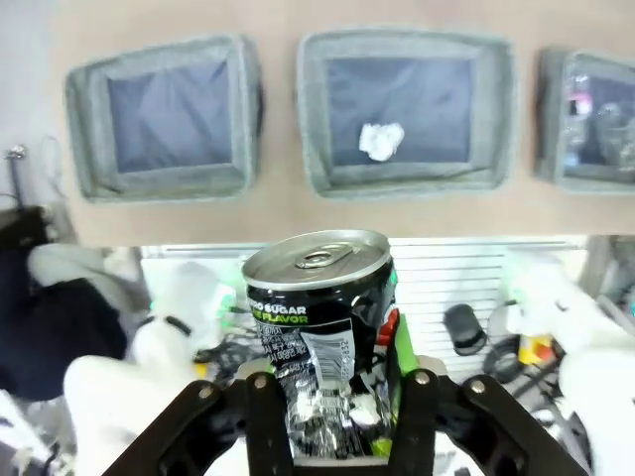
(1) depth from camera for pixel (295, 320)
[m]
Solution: 0.107 meters.
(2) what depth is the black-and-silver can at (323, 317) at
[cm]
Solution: 10.5 centimeters.
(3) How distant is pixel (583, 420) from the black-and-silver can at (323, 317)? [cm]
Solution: 60.4 centimeters.
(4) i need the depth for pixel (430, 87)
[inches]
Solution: 18.4 inches.
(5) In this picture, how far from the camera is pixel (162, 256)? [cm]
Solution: 76.5 centimeters.
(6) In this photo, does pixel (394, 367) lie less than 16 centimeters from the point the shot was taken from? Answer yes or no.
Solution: Yes.
